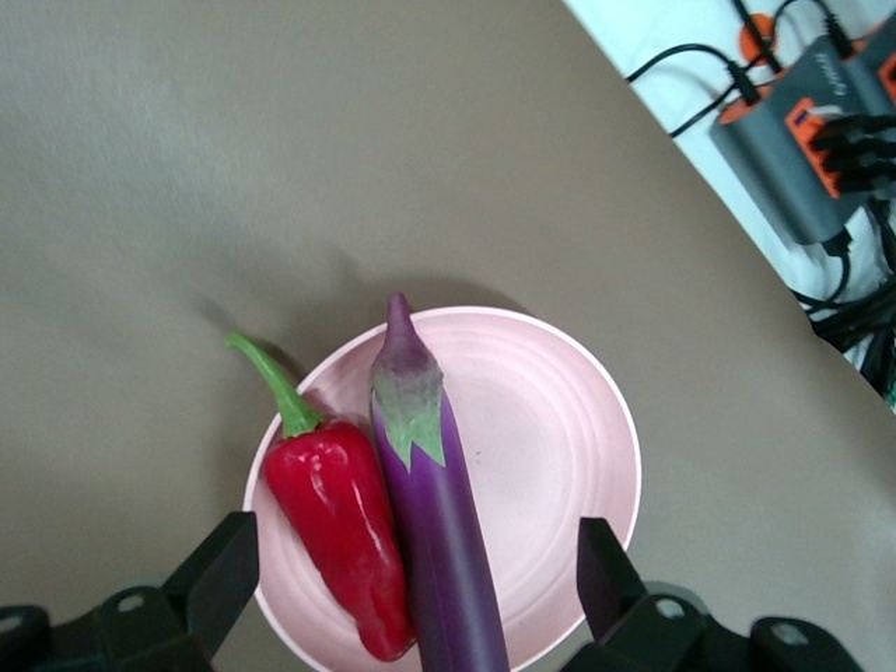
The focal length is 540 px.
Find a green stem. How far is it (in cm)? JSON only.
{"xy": [300, 419], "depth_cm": 21.9}
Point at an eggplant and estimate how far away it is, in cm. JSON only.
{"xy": [452, 598], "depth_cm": 23.0}
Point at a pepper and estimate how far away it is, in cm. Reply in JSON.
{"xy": [322, 469], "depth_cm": 21.5}
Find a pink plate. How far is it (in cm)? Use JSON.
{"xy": [546, 426], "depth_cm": 29.1}
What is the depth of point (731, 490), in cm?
34.3
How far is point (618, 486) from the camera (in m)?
0.29
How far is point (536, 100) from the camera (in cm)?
26.5
